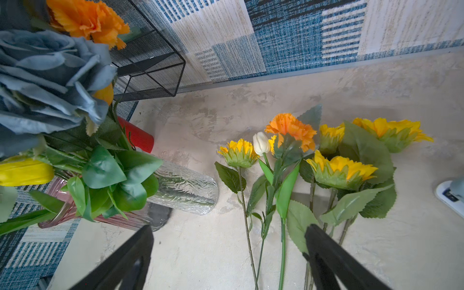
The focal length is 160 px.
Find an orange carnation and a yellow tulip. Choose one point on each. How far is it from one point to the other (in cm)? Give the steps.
Orange carnation: at (284, 125), depth ≈ 25.2 cm
Yellow tulip: at (39, 169), depth ≈ 18.3 cm
Difference across the image ≈ 30.3 cm
Depth difference = 25.2 - 18.3 = 6.9 cm
Total distance = √(difference across the image² + depth difference²) = √(30.3² + 6.9²) = 31.1 cm
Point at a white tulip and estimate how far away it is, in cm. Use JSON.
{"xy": [261, 145], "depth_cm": 32.4}
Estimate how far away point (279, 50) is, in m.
0.41
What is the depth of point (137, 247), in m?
0.08
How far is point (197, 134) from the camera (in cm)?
49.1
